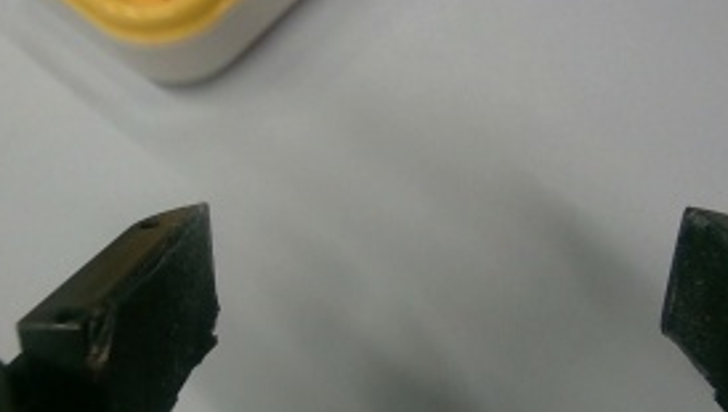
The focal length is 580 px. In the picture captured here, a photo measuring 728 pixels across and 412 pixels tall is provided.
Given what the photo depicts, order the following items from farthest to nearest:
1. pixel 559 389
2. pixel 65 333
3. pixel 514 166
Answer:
pixel 514 166 → pixel 559 389 → pixel 65 333

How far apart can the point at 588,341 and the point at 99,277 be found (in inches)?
4.93

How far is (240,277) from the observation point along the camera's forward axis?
0.162m

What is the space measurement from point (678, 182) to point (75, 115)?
187mm

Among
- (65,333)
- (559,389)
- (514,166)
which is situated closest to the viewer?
(65,333)

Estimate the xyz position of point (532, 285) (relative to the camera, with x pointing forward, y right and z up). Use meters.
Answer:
(0.159, 0.047, -0.022)

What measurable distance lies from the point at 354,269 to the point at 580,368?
66 mm

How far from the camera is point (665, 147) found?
175 millimetres

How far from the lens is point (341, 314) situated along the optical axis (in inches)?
6.18

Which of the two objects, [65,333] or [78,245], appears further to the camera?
[78,245]

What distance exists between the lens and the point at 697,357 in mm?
86

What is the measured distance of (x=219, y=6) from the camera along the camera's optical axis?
159 millimetres

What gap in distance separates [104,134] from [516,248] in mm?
130

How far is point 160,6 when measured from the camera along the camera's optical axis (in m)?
0.154

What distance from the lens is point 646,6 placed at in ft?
0.644

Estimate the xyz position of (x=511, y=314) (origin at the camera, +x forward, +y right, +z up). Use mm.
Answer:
(156, 40, -30)

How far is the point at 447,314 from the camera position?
0.156 meters

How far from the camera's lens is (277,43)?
0.633ft

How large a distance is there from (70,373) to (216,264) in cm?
9.9

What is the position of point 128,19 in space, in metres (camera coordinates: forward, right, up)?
(0.154, -0.062, 0.049)

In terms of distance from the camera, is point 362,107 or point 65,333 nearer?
point 65,333

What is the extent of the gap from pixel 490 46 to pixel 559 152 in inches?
1.72
